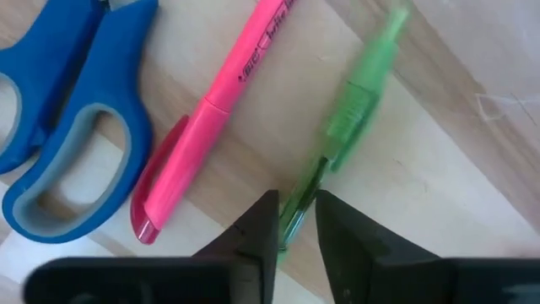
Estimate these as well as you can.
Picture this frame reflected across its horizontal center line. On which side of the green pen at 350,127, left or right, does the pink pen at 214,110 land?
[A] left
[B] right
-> [A]
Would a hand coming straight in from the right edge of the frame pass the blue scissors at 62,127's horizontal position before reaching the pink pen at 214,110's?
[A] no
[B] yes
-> [A]
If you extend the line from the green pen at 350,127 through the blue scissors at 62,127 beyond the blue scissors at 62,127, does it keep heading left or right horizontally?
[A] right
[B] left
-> [B]
